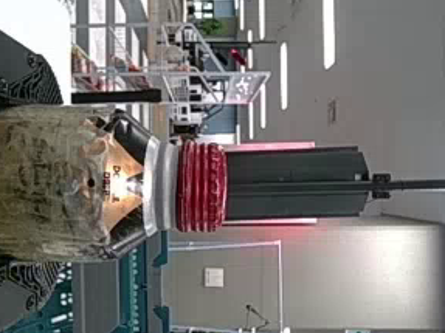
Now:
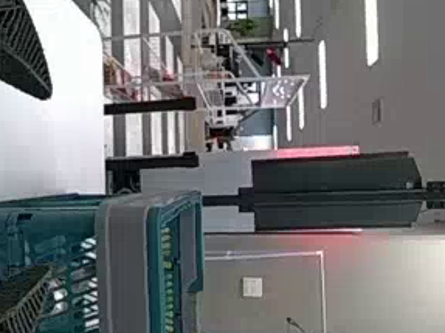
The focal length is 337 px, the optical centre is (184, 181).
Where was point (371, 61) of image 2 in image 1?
[328, 64]
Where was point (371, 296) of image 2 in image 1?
[323, 283]
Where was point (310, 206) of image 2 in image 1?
[269, 196]
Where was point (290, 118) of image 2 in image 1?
[253, 117]
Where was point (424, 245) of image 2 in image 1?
[370, 235]
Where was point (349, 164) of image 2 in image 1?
[306, 157]
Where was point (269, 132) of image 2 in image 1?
[232, 130]
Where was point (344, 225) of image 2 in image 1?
[300, 214]
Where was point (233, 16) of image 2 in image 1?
[199, 15]
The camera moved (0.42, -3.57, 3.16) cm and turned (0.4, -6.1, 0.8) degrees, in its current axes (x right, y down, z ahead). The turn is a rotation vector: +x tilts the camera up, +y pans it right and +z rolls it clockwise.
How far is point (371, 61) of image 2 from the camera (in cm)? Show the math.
In image 1: (328, 64)
Lens distortion: small
With the camera's turn undone = (328, 64) rotated by (-0.4, 6.1, -0.8) degrees = (370, 58)
Disparity in y = 58 - 61 = -3 px, too small to triangulate
Estimated depth ≈ 404.1 cm
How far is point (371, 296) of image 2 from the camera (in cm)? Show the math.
In image 1: (323, 283)
Lens distortion: small
With the camera's turn undone = (323, 283) rotated by (-0.4, 6.1, -0.8) degrees = (369, 289)
Disparity in y = 289 - 296 = -7 px, too small to triangulate
Estimated depth ≈ 213.4 cm
